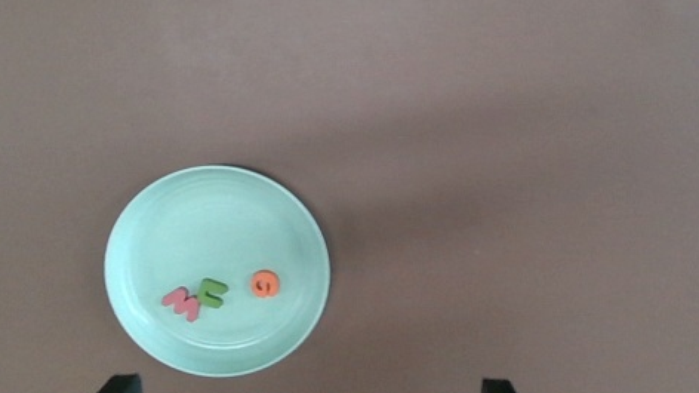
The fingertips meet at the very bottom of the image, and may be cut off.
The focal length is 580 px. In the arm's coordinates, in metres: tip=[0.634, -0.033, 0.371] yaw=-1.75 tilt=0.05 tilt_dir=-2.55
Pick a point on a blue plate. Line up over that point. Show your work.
Blue plate: at (221, 223)
Spot straight below the gripper: (324, 184)
Gap right in the picture ~ -0.096 m
Gap up in the picture ~ -0.034 m
Picture right, in the arm's axes = (cos(yaw), sin(yaw)) = (cos(-1.75), sin(-1.75)) = (-0.178, -0.984)
Picture up, in the arm's axes = (-sin(yaw), cos(yaw)) = (0.984, -0.178)
Move = gap right * picture right + gap up * picture up = -0.096 * (-0.178, -0.984) + (-0.034) * (0.984, -0.178) = (-0.016, 0.101) m
Target = tip + move = (0.634, -0.033) + (-0.016, 0.101) = (0.618, 0.068) m
Distance to move = sqrt((-0.016)**2 + 0.101**2) = 0.102 m
Lined up to begin with (within 0.02 m)? 0.102 >= 0.02, so no
